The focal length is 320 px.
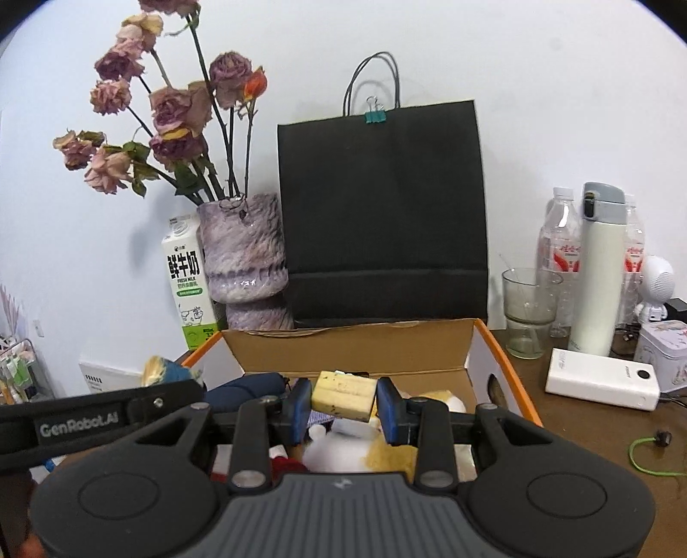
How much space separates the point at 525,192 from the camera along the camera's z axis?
15.86 inches

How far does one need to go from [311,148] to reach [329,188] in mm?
59

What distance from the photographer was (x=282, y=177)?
0.376m

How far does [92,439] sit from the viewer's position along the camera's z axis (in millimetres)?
78

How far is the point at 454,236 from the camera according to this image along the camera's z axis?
1.140 feet

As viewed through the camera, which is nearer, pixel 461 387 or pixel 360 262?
pixel 461 387

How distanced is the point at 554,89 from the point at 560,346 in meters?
0.401

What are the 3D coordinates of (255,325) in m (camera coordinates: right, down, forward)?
(-0.132, 0.024, 0.463)

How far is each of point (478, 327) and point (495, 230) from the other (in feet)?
0.617

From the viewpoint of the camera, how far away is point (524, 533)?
3.6 centimetres

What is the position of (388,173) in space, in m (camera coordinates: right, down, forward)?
(0.052, -0.162, 0.353)

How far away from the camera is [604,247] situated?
10.59 inches

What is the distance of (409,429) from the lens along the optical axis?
0.303ft

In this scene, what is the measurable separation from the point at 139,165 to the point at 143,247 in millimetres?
309

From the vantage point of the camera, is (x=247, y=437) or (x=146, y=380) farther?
(x=146, y=380)

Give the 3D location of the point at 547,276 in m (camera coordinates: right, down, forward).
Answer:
(0.296, -0.048, 0.396)

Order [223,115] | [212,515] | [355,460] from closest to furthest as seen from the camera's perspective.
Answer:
1. [212,515]
2. [355,460]
3. [223,115]

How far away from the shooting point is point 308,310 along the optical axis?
1.394 ft

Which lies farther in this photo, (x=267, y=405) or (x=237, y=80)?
(x=237, y=80)

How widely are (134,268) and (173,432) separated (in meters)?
0.728

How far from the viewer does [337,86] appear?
40.7 cm

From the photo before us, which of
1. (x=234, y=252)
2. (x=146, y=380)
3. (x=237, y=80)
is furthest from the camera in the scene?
(x=234, y=252)

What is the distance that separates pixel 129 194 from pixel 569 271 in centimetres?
85.9
